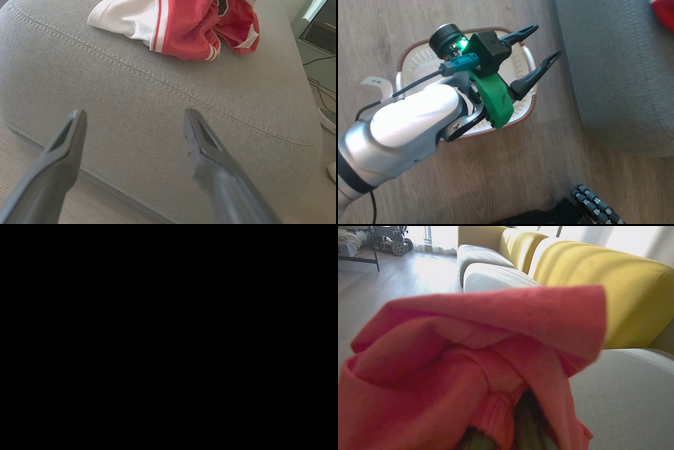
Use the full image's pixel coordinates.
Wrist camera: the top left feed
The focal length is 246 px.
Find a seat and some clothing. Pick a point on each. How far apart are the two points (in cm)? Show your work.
Seat: at (83, 45), depth ≈ 34.2 cm
Clothing: at (193, 9), depth ≈ 33.2 cm
Offset across the image ≈ 15.7 cm
Depth offset = 34.2 - 33.2 = 1.0 cm
Distance = √(offset across the image² + depth offset²) = √(15.7² + 1.0²) = 15.7 cm
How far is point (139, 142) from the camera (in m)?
0.351
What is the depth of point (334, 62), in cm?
126.5
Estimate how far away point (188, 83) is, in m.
0.327
